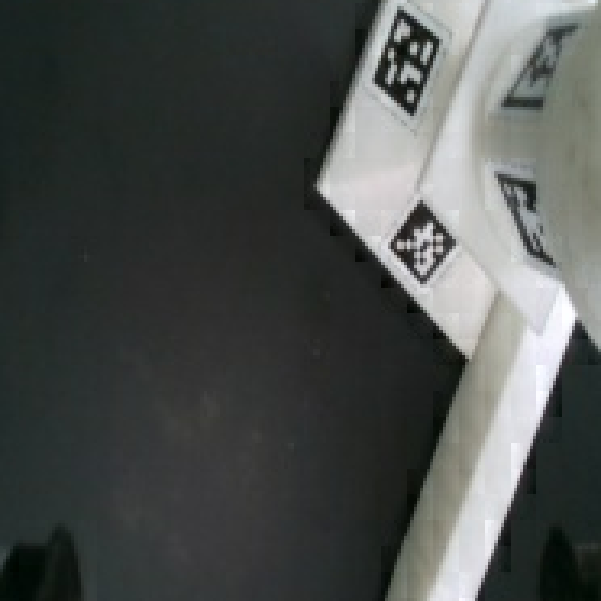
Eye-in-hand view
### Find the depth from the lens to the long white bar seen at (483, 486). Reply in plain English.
It's about 231 millimetres away.

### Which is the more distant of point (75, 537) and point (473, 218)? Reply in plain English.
Probably point (75, 537).

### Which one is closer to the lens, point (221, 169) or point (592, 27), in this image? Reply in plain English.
It looks like point (592, 27) is nearer.

